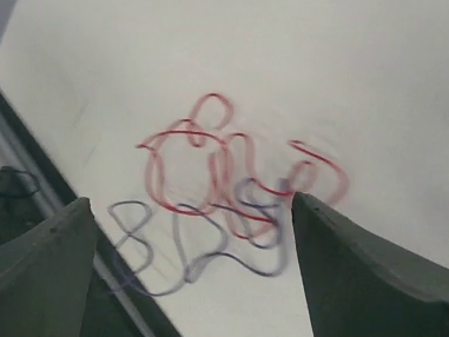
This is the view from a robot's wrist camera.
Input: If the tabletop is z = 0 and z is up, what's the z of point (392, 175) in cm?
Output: Around 0.0 centimeters.
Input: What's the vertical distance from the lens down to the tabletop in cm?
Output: Around 26.7 centimeters.
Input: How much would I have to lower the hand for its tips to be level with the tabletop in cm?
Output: Around 15.1 centimeters.
